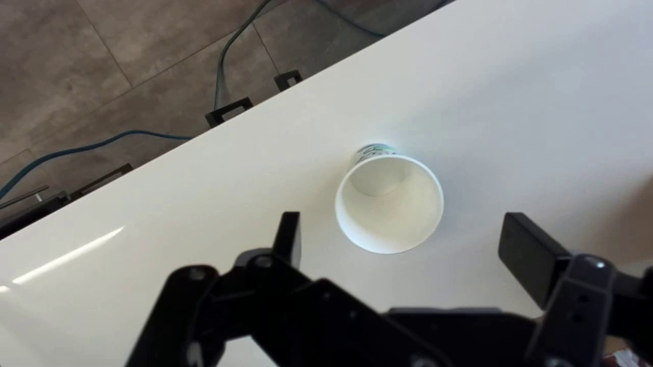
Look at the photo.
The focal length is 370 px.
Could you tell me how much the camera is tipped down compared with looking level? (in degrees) 71
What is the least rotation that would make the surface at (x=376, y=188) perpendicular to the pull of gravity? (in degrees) 4
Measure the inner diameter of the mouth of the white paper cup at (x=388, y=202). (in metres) 0.082
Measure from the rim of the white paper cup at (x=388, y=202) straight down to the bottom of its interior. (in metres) 0.110
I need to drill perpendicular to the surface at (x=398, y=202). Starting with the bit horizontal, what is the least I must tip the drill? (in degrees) 5
